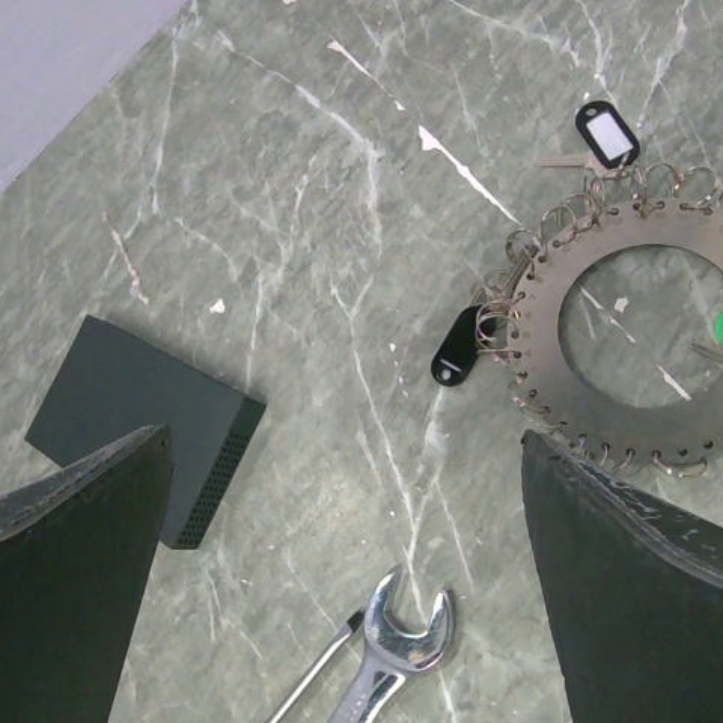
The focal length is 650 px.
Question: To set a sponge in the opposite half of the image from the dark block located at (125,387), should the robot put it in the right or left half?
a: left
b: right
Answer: b: right

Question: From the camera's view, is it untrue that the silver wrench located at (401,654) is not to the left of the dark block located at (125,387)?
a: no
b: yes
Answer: a: no

